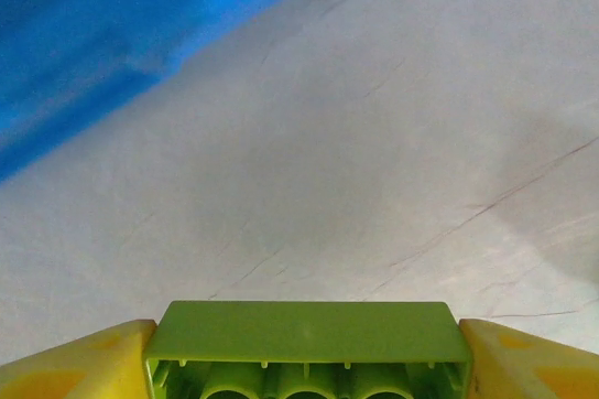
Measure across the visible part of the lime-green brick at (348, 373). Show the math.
Physical span ≈ 6.5 cm
Endpoints: (148, 373), (470, 373)
Span in the image = 470 − 148 = 322 px
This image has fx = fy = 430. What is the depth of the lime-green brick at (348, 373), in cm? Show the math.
Depth = focal length × physical span / span in the image = 430 × 6.5 / 322 = 8.7 cm
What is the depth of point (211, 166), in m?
0.14
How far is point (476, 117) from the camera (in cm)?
13.4
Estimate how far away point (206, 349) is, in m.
0.08
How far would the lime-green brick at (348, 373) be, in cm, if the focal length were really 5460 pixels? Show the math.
Depth = focal length × physical span / span in the image = 5460 × 6.5 / 322 = 110.2 cm
